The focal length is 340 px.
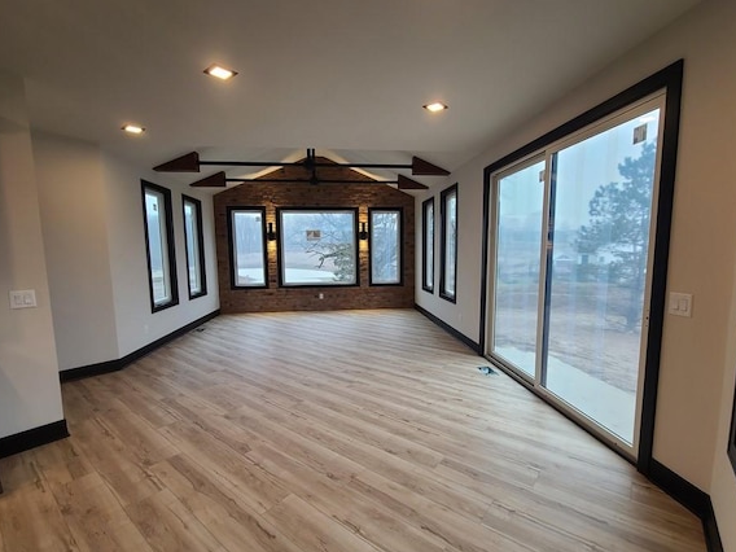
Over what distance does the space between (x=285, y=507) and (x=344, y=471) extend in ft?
1.43

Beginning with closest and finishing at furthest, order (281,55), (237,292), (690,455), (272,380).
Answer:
(690,455)
(281,55)
(272,380)
(237,292)

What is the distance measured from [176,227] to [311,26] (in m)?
4.91

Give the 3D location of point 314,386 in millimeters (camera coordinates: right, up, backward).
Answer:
(-562, -1183, -3646)

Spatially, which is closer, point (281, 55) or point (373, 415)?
point (281, 55)

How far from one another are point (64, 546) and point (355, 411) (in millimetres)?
1938

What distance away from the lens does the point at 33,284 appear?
2593 millimetres

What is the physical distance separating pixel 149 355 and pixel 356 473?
3.93 meters

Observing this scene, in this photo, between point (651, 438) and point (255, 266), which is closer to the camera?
point (651, 438)

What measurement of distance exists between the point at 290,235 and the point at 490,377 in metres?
5.69

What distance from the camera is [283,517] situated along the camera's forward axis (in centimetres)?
185

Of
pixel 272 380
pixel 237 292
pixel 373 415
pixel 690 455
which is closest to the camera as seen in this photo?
pixel 690 455

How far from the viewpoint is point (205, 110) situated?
316cm

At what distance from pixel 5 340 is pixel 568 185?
444cm

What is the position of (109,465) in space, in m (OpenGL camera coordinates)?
(-1.74, -1.29, -2.36)

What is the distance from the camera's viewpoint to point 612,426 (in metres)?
2.41

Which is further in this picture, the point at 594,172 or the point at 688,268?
the point at 594,172

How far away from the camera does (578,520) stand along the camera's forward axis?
175 centimetres

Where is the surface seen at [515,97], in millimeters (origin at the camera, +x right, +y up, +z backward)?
(1223, 1468, -2843)

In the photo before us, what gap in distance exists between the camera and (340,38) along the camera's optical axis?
2.07m

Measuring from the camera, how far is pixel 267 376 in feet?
13.0

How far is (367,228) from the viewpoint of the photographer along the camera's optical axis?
26.5ft

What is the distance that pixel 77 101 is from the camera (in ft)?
9.60
